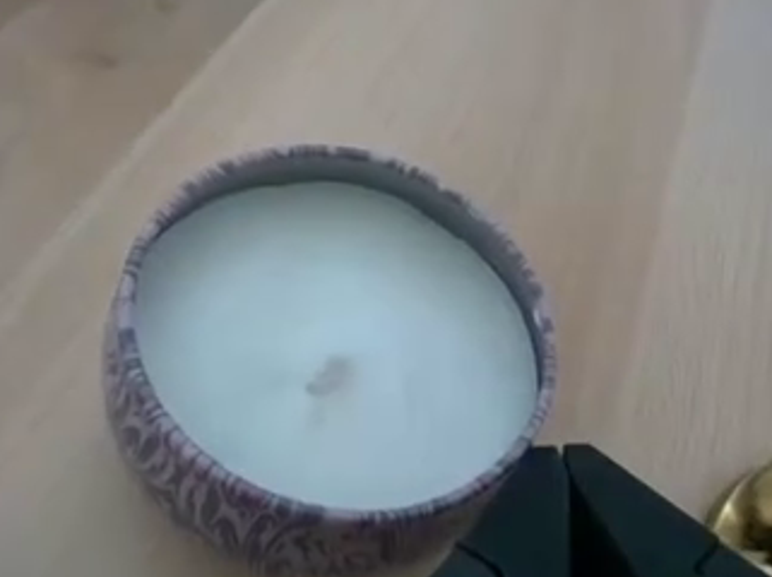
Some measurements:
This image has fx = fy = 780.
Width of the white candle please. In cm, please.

5.5 cm

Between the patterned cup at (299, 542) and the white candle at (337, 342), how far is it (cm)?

2.8 cm

